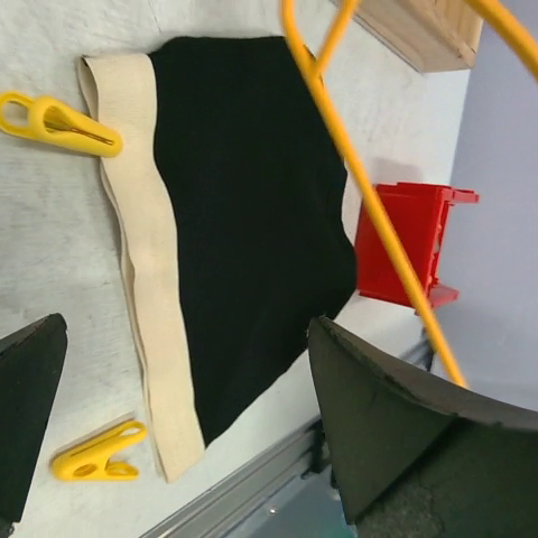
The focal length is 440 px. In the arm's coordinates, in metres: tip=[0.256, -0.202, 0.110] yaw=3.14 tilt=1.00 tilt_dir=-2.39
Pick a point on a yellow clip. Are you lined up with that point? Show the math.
Yellow clip: pixel (55, 123)
Going straight down, the gripper lands at: (44, 272)
Gap right in the image ≈ 0.001 m
Gap up in the image ≈ 0.068 m
Image right, in the arm's axes = (cos(yaw), sin(yaw)) = (cos(3.14), sin(3.14)) = (-1.000, 0.002)
Image up, in the arm's axes = (-sin(yaw), cos(yaw)) = (-0.002, -1.000)
Move = gap right × image right + gap up × image up = 0.001 × (-1.000, 0.002) + 0.068 × (-0.002, -1.000) = (-0.001, -0.068) m
Goal = tip + move = (0.256, -0.202) + (-0.001, -0.068) = (0.255, -0.270) m
Distance to move = √((-0.001)² + (-0.068)²) = 0.068 m
Lined up (within 0.02 m)? 0.068 ≥ 0.02, so no
